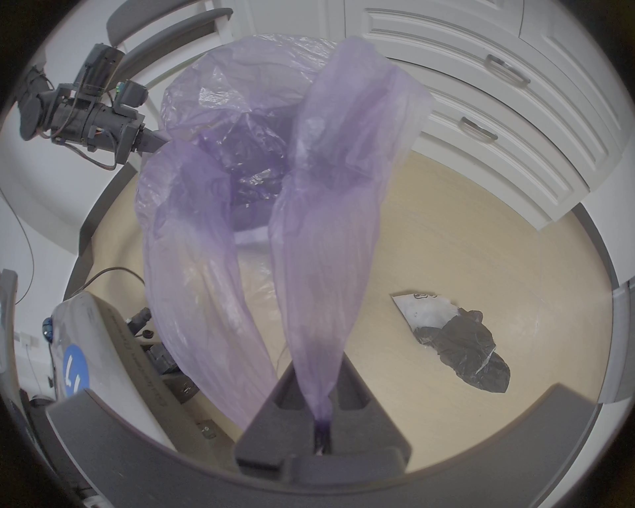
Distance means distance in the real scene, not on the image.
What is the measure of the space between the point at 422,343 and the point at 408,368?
0.053 metres

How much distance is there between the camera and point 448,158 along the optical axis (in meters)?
0.405

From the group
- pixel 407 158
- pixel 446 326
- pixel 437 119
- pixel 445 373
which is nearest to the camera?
pixel 446 326

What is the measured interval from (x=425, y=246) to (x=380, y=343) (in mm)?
224

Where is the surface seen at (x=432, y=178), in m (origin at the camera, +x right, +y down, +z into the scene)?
(0.333, -0.219, 0.415)

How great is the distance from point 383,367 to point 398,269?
0.618 ft

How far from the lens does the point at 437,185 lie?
406 mm

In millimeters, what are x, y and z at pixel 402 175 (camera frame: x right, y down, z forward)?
(239, -219, 423)

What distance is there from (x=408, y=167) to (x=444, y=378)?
0.534 metres

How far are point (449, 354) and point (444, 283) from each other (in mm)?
179

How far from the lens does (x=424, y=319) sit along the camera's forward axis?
0.765ft

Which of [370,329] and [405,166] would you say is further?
[405,166]

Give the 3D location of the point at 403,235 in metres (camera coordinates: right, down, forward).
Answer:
(0.190, -0.041, 0.353)

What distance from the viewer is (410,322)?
0.261m

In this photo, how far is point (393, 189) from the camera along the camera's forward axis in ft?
1.331

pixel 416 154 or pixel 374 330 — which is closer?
pixel 374 330

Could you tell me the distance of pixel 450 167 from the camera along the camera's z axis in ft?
1.390

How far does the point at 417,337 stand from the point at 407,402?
0.410 ft

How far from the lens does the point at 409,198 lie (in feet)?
1.282

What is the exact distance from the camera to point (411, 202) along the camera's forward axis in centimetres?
38.7

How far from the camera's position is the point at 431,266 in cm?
32.0

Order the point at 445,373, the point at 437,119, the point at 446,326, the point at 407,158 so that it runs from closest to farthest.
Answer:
the point at 446,326 → the point at 445,373 → the point at 437,119 → the point at 407,158
